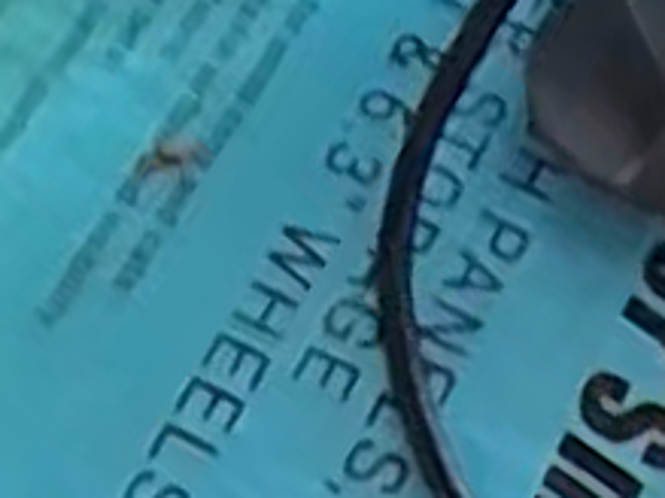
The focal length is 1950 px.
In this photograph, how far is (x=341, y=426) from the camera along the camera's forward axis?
14.41 inches

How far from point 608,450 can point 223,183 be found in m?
0.09

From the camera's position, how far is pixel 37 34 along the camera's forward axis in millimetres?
408

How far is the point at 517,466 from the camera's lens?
14.28 inches

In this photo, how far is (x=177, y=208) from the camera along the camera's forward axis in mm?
388

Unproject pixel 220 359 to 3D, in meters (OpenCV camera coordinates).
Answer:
(-0.021, 0.021, 0.372)

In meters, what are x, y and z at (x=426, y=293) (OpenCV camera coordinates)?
(0.018, 0.008, 0.377)

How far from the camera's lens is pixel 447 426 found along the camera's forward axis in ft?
1.20

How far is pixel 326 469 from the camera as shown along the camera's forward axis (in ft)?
1.19

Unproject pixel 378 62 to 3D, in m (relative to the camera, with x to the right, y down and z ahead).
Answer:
(0.010, -0.039, 0.407)

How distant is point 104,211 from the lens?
38.6cm

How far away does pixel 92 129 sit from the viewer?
1.298 ft

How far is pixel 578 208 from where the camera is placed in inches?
15.38
